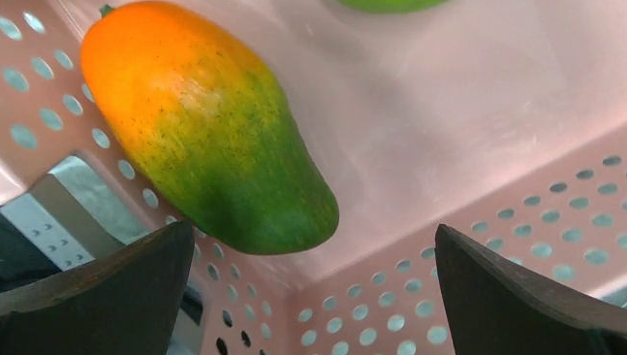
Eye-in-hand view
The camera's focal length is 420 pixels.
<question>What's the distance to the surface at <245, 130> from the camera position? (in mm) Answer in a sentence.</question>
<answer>Seen from the camera, the surface at <245, 130> lies at a depth of 146 millimetres.</answer>
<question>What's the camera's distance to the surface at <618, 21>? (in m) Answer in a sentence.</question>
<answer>The camera sees the surface at <618, 21> at a depth of 0.198 metres.</answer>
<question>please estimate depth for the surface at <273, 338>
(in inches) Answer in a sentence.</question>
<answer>In this image, the depth of the surface at <273, 338> is roughly 8.2 inches.</answer>
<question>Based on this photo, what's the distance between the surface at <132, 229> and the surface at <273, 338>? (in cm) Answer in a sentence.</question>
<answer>In the real scene, the surface at <132, 229> and the surface at <273, 338> are separated by 9.6 centimetres, point to point.</answer>
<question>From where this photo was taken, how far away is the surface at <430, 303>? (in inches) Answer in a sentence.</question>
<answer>The surface at <430, 303> lies at roughly 7.6 inches from the camera.</answer>
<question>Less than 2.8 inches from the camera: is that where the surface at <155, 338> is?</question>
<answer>no</answer>
